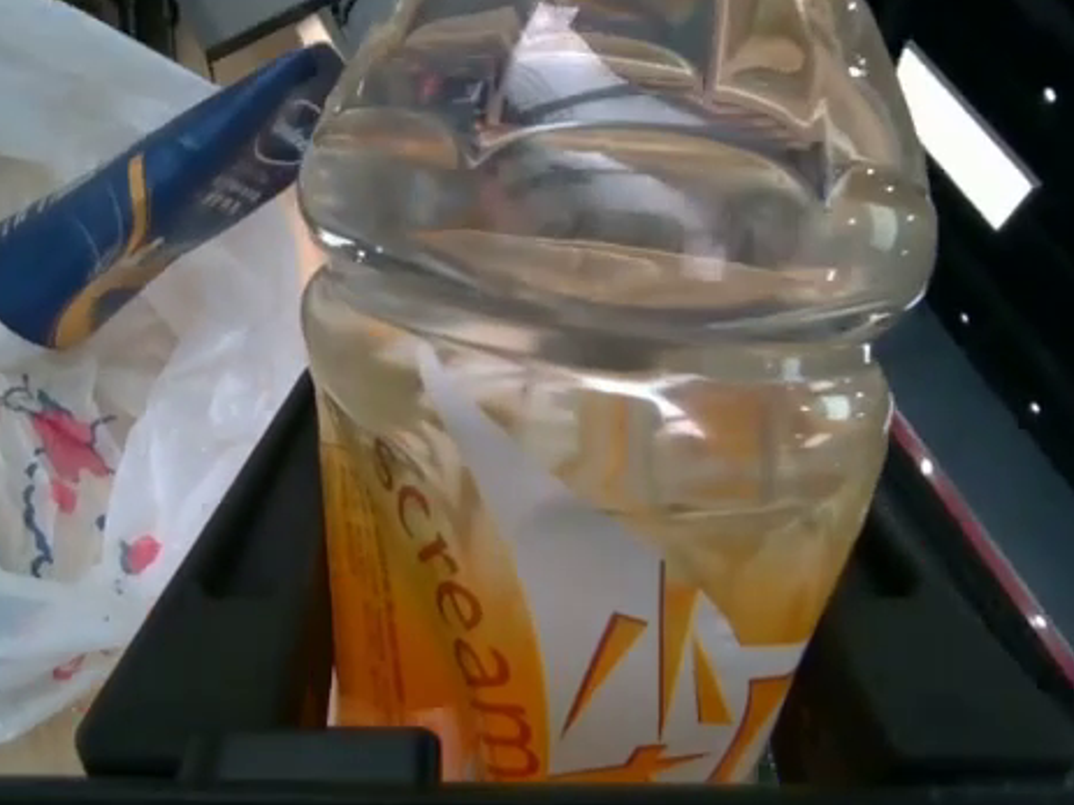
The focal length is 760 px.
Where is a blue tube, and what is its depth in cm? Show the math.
Location: (66, 260)
Edges: (120, 155), (179, 255)
Apparent size = √((179 − 120)² + (255 − 155)²) = 116 px
Real size ≈ 4.6 cm
Depth = focal length × real size ÷ apparent size = 760 × 4.6 ÷ 116 = 30.1 cm
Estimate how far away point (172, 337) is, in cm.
36.7
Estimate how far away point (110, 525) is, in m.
0.330
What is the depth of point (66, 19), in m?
0.304
